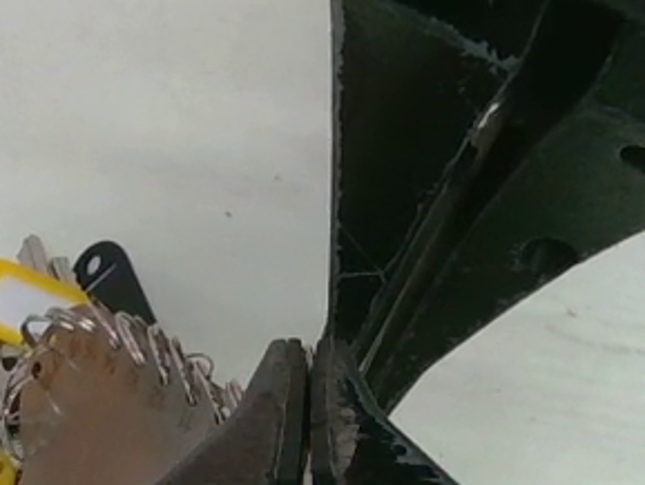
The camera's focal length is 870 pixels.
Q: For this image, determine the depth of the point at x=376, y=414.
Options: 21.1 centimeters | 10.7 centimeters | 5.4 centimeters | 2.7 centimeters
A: 10.7 centimeters
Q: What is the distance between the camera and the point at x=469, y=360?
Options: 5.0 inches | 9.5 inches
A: 9.5 inches
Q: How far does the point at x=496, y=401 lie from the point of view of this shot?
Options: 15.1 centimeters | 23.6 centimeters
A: 23.6 centimeters
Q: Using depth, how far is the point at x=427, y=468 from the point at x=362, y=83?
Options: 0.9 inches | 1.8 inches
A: 1.8 inches
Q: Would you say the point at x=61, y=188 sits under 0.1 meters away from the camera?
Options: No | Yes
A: No
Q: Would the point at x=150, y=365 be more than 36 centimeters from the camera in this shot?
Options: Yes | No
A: No
